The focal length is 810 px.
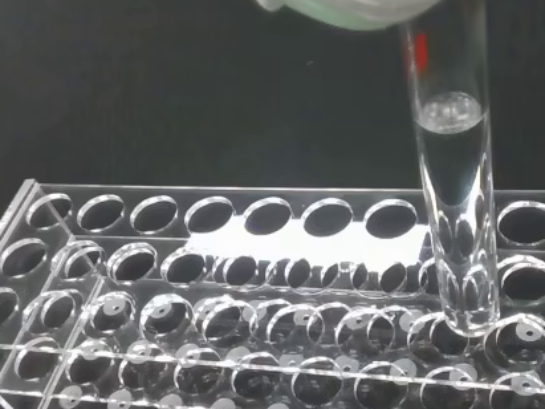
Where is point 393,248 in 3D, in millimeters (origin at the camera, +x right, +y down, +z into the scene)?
(44, 16, 296)

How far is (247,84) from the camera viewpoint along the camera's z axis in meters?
0.479

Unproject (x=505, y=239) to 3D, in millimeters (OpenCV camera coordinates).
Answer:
(84, 13, 288)

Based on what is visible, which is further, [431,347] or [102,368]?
[102,368]

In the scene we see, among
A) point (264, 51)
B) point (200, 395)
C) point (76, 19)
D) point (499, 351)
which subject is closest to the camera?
point (499, 351)

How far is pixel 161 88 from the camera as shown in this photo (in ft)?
1.623

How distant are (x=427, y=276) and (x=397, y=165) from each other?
0.114 m

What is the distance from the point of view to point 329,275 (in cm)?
30.9

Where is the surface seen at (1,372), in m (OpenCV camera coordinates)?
(-0.107, 0.067, 0.328)

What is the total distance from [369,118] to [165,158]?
0.113 m

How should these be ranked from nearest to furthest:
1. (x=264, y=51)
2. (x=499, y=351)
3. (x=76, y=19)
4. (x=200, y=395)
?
1. (x=499, y=351)
2. (x=200, y=395)
3. (x=264, y=51)
4. (x=76, y=19)

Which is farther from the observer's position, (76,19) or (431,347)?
(76,19)

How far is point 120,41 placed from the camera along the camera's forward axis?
1.770 feet

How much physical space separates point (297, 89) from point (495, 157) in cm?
12.5

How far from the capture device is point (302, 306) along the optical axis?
1.027 feet

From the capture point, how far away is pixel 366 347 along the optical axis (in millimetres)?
302

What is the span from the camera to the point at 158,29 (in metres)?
0.539

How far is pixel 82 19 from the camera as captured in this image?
1.869 ft

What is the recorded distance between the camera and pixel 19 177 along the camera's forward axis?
467 millimetres

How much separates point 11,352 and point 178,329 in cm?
7.1

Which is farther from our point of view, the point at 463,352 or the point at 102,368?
the point at 102,368

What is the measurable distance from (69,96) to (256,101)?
4.84 inches

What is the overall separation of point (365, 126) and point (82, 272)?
17.6 centimetres
